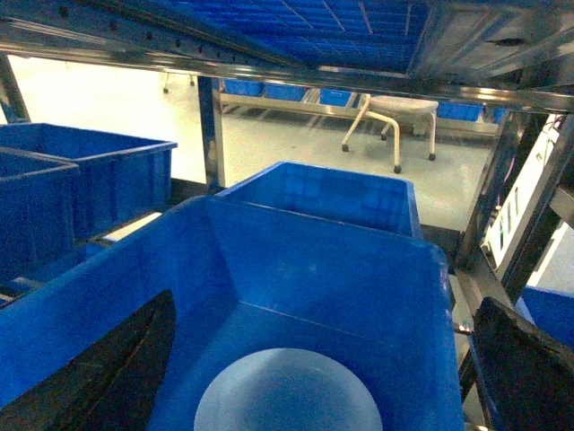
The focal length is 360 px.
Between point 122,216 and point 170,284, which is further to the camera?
point 122,216

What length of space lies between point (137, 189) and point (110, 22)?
2.320 ft

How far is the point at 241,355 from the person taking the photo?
0.46 m

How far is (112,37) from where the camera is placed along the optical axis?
25.4cm

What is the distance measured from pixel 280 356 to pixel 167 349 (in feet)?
1.22

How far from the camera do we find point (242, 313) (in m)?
0.53

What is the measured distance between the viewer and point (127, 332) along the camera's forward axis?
7.9 cm

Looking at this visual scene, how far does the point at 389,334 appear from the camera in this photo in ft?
1.58

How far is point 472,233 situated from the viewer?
2.701 feet

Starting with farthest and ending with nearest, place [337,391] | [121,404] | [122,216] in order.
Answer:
[122,216]
[337,391]
[121,404]

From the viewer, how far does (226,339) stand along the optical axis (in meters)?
0.48

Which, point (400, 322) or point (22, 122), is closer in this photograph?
point (400, 322)

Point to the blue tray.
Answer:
[359, 278]

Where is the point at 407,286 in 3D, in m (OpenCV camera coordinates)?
(0.144, 0.079, 0.444)

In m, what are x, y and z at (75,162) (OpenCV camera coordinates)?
(-0.407, -0.116, 0.676)

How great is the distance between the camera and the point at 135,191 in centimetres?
89.3

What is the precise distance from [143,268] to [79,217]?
42.6 centimetres

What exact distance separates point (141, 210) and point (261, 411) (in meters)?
0.69
